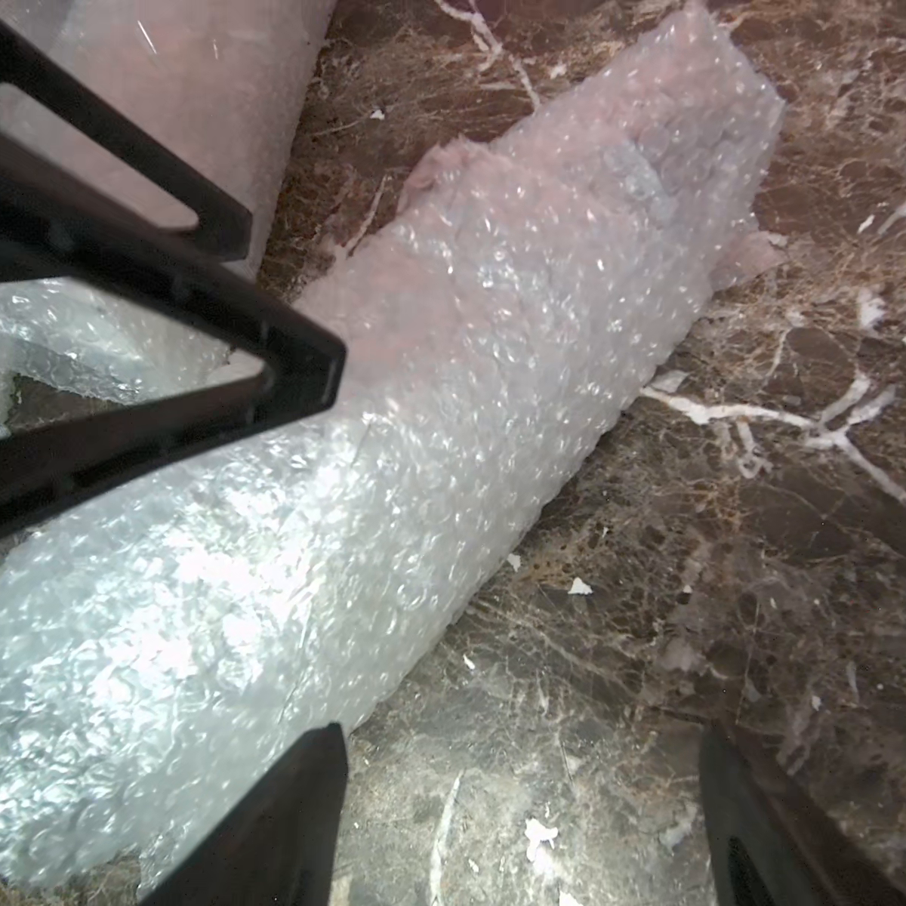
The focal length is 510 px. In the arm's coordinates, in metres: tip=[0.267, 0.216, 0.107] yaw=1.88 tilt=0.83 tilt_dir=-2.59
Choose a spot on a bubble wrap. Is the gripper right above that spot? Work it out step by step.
Bubble wrap: pixel (216, 611)
Spot straight below the gripper: (583, 706)
Error right in the picture ≈ -0.073 m
Error up in the picture ≈ 0.024 m
Picture right, in the arm's axes = (cos(yaw), sin(yaw)) = (cos(1.88), sin(1.88)) = (-0.304, 0.953)
Picture up, in the arm's axes = (-sin(yaw), cos(yaw)) = (-0.953, -0.304)
Move = error right * picture right + error up * picture up = -0.073 * (-0.304, 0.953) + 0.024 * (-0.953, -0.304) = (-0.001, -0.077) m
Goal = tip + move = (0.267, 0.216) + (-0.001, -0.077) = (0.266, 0.139) m
Distance to move = sqrt((-0.001)^2 + (-0.077)^2) = 0.077 m
Lined up (within 0.02 m)? 0.077 >= 0.02, so no
